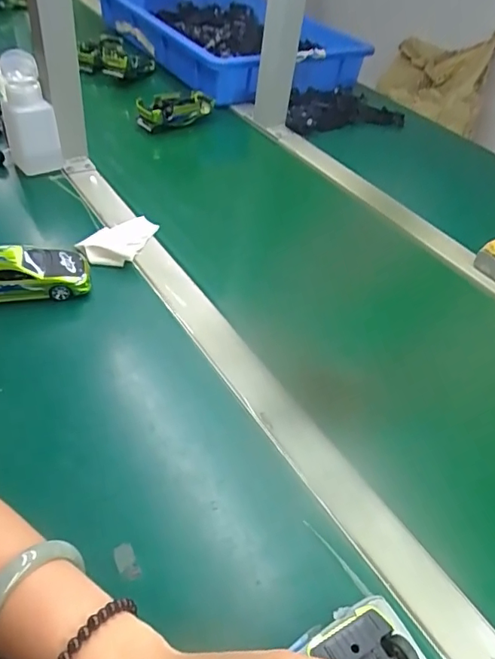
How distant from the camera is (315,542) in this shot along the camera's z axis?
0.337 metres

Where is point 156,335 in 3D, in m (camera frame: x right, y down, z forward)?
(-0.085, 0.006, 0.451)

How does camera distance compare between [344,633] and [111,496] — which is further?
[111,496]

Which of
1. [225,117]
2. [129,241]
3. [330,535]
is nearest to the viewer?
[330,535]

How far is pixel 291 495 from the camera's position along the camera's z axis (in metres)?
0.354

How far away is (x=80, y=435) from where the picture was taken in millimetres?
382

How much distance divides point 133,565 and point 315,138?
70.9cm

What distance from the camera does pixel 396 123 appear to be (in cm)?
90.4

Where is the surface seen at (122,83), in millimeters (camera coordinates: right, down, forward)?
(-229, -447, 910)

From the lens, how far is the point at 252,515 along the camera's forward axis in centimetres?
34.3

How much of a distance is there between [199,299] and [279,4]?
0.458 meters

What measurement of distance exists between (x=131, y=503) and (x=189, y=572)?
0.064m

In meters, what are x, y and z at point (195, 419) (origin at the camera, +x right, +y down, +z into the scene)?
(-0.042, 0.074, 0.392)

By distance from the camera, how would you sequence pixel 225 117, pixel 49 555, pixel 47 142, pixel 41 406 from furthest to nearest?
pixel 225 117
pixel 47 142
pixel 41 406
pixel 49 555

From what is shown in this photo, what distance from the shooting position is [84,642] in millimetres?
202

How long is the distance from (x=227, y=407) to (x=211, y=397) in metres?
0.016

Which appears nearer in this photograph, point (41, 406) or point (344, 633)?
point (344, 633)

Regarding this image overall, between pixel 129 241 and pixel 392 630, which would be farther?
pixel 129 241

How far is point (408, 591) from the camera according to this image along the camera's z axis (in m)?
0.325

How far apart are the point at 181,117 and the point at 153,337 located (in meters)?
0.482

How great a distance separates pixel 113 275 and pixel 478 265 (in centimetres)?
42.6

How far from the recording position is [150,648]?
21.0cm

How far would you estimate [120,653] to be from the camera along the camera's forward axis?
203mm
